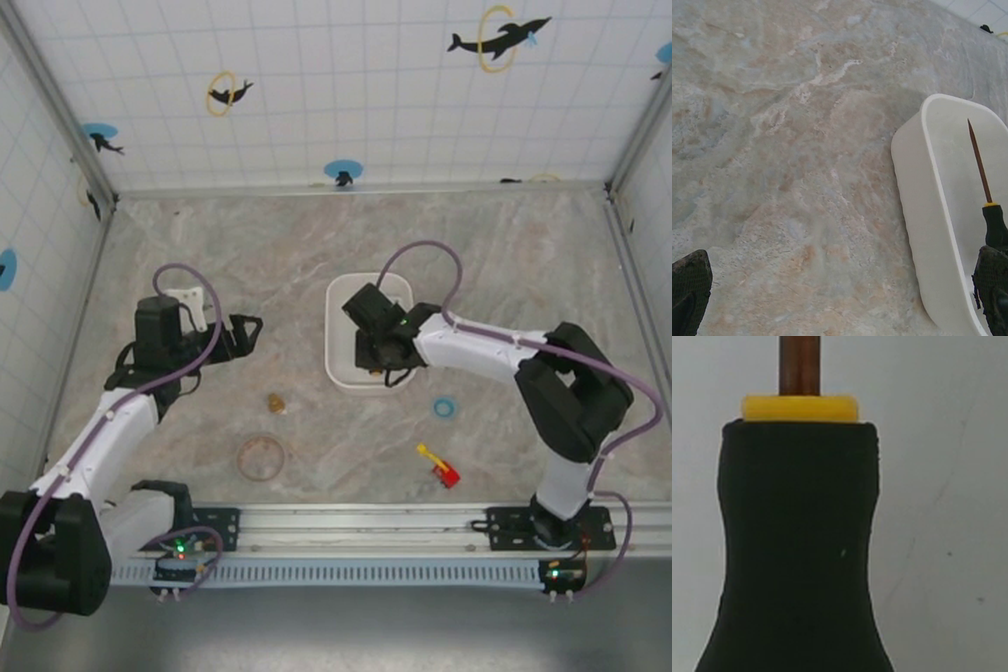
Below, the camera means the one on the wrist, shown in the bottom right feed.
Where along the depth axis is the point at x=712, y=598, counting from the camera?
12.8 centimeters
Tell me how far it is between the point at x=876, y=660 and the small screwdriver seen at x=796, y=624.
1.0 centimeters
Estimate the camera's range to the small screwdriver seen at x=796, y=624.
7.0 centimeters
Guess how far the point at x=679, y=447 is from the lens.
12.8 centimeters
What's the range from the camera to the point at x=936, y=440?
12.4 centimeters
